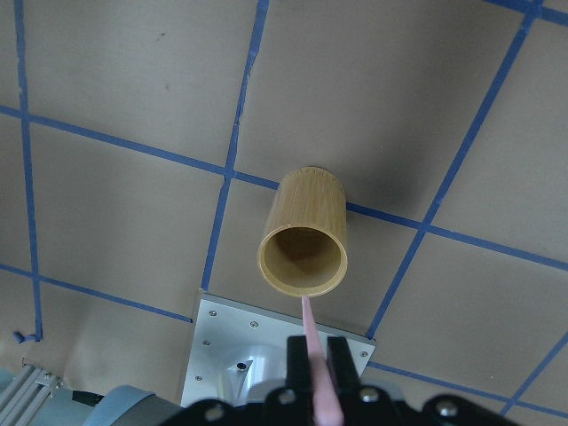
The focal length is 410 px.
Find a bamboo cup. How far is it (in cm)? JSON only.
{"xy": [303, 255], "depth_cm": 43.6}
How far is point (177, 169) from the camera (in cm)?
48.4
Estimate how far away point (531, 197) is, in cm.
44.9
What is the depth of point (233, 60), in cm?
41.7
